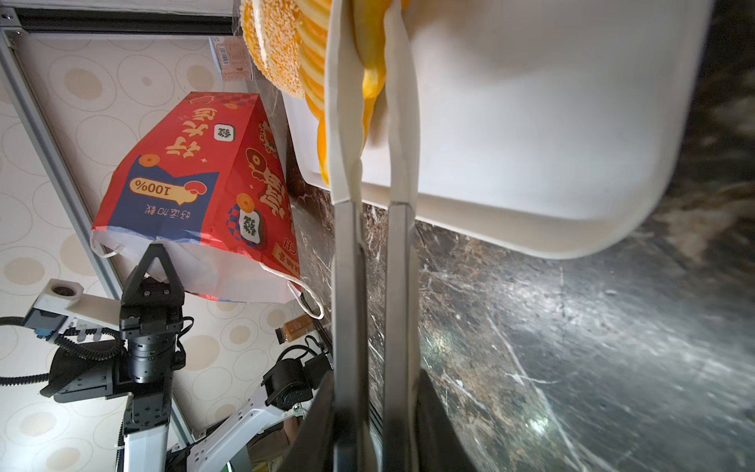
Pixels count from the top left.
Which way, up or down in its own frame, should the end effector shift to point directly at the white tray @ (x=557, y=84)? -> up
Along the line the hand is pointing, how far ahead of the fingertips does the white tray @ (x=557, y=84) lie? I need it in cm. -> 4.1 centimetres
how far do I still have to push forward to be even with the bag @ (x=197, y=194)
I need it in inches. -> 9.4 inches
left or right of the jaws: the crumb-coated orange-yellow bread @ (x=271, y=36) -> left
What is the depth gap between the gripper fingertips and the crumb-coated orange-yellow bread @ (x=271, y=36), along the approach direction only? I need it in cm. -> 17.1 centimetres
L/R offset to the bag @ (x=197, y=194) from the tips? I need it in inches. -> left by 8.2 inches
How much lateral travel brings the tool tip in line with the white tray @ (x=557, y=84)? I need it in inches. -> right by 2.5 inches
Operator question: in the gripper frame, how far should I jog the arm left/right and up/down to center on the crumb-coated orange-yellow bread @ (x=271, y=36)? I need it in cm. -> left by 7.4 centimetres; up by 12.1 centimetres
